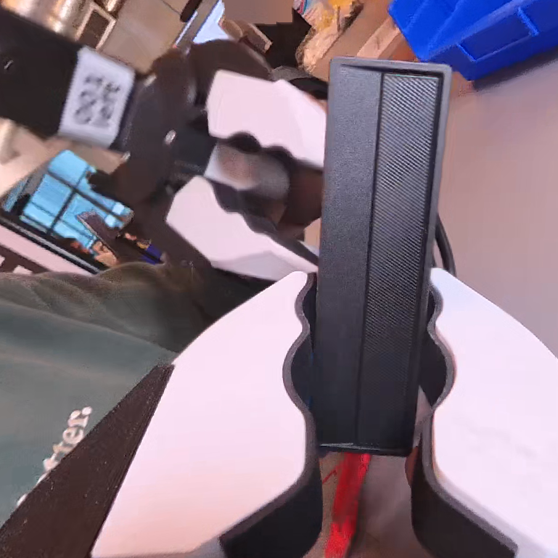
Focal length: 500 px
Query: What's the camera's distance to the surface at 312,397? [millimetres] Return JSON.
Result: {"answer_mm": 112}
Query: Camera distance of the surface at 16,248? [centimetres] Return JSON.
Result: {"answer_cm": 82.2}
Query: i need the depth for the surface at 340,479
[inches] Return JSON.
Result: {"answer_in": 10.3}
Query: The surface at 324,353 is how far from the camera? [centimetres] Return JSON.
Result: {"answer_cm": 10.9}
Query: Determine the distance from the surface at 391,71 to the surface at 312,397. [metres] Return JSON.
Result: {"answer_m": 0.070}
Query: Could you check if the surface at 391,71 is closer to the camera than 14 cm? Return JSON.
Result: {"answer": true}
